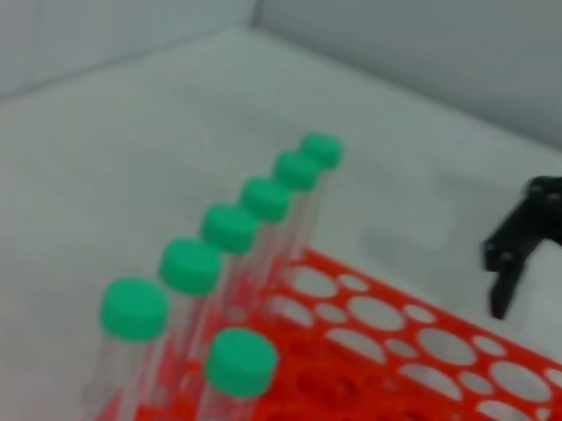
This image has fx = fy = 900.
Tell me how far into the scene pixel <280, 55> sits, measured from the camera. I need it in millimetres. 925
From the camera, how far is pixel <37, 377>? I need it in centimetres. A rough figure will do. 41
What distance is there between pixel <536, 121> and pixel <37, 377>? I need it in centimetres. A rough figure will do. 66
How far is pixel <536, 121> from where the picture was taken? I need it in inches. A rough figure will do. 37
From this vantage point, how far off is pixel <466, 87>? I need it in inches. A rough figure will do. 37
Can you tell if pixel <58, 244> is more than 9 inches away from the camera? yep
